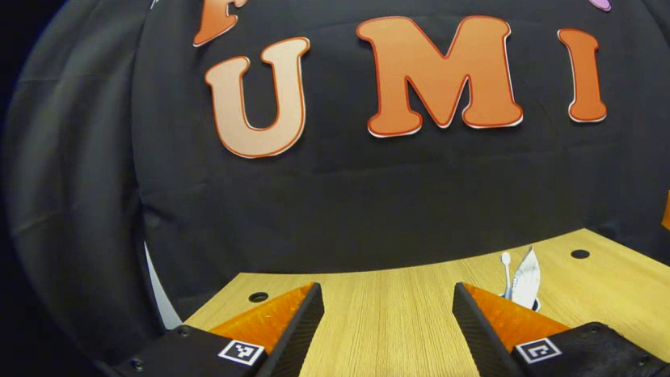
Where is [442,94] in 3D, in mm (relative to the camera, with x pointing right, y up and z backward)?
(244, 252, -528)

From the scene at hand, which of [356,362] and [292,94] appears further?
[292,94]

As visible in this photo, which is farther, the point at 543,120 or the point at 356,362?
the point at 543,120

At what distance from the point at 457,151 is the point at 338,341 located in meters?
0.55

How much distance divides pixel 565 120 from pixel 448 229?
1.647ft

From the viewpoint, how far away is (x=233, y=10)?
54.4 cm

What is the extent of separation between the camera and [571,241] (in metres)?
0.53

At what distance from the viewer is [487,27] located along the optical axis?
1.500ft

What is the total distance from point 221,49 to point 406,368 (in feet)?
3.00

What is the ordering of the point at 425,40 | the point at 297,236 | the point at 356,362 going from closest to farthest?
1. the point at 356,362
2. the point at 425,40
3. the point at 297,236

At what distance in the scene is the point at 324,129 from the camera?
600 millimetres

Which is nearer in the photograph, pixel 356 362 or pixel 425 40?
pixel 356 362

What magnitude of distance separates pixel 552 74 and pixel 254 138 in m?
0.84

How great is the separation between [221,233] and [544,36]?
1168 mm

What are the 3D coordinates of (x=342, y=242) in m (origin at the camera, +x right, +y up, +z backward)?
(0.016, -0.162, -0.674)

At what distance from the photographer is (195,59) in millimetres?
595

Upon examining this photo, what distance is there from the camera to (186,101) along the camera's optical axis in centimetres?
63.3

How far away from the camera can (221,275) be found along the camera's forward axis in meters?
0.75

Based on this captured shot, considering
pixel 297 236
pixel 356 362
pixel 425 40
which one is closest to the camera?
pixel 356 362

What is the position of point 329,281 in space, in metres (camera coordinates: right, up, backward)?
(-0.025, -0.294, -0.687)

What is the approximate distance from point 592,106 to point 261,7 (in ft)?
3.41

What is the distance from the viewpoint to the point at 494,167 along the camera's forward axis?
56.1cm

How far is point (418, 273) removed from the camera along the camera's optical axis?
2.107 ft
